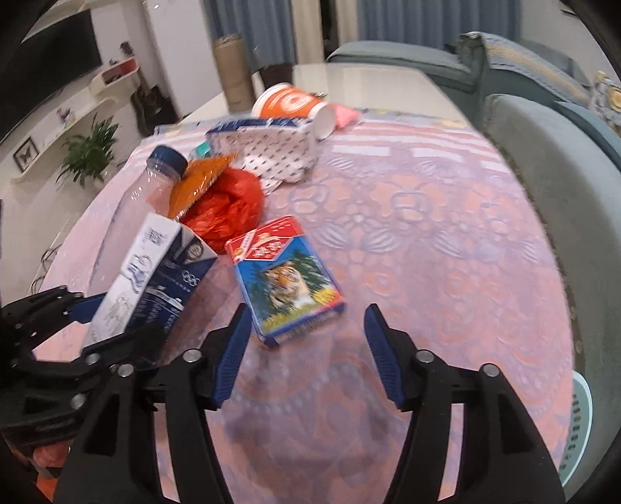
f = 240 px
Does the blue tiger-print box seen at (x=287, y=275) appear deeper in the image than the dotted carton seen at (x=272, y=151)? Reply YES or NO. NO
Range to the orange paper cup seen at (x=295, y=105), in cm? 28.1
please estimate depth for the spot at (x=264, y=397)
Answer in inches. 5.0
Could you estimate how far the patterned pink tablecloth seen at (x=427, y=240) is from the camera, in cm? 18.3
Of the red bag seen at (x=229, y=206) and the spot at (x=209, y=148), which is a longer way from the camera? spot at (x=209, y=148)
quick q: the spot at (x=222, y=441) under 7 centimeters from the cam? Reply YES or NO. NO
